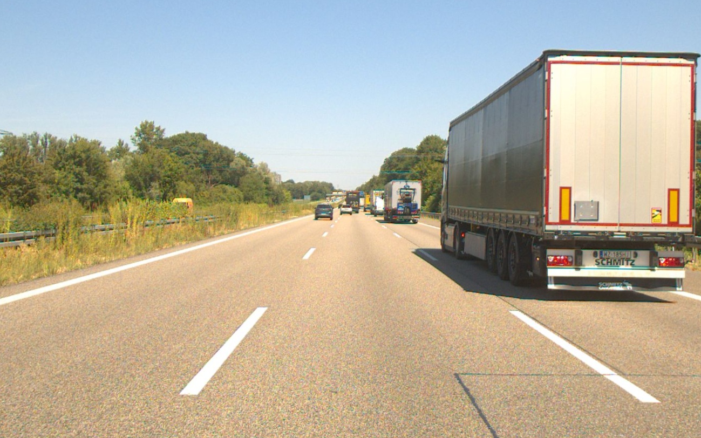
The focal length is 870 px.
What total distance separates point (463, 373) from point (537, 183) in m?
5.84

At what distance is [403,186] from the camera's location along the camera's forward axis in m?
75.0

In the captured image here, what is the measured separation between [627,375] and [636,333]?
10.0ft

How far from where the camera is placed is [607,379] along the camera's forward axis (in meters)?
7.99

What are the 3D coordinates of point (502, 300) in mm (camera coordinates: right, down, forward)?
(2560, 1313, 14663)

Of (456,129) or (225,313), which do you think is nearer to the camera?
(225,313)

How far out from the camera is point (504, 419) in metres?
6.42

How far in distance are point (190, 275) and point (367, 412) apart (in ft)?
42.7

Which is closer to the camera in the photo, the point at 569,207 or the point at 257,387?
the point at 257,387

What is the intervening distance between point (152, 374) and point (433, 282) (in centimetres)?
1058

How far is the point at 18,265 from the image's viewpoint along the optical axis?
18.7 metres

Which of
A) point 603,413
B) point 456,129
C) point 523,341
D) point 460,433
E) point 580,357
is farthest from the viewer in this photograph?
point 456,129

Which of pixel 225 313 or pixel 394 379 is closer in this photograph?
pixel 394 379

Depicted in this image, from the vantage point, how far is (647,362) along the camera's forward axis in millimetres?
8870

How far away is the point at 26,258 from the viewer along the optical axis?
63.5ft

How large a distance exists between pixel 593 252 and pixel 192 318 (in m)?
8.31

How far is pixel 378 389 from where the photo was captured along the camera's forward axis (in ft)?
24.7

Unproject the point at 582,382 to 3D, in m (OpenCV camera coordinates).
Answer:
(2.08, 1.41, 7.82)

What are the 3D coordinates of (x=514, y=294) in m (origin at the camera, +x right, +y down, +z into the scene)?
(2.98, 1.30, 15.82)

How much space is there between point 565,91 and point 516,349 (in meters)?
4.85

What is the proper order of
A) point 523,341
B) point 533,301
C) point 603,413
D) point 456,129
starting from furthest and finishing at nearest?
point 456,129 > point 533,301 > point 523,341 > point 603,413

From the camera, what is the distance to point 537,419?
647cm

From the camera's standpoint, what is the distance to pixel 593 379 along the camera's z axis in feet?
26.2
